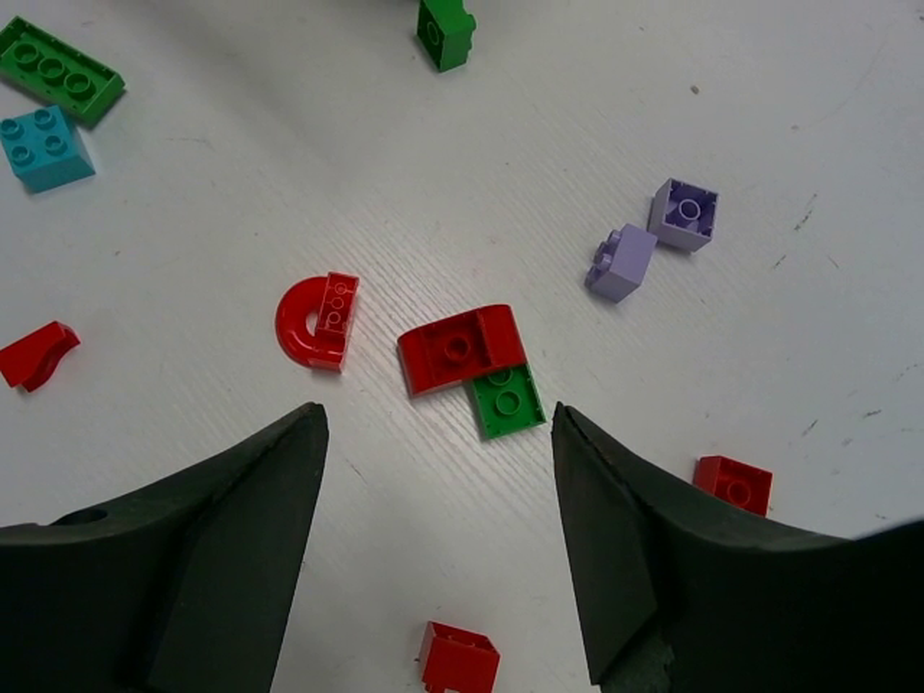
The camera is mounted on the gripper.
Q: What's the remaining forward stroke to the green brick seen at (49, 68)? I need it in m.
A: approximately 0.236m
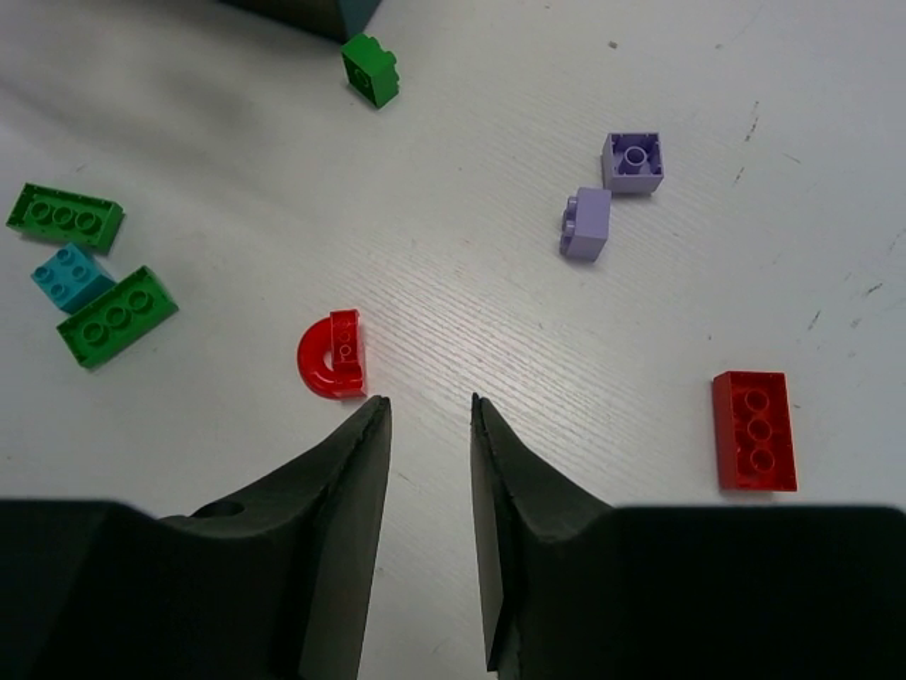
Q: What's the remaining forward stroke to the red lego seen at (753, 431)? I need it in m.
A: approximately 0.076m
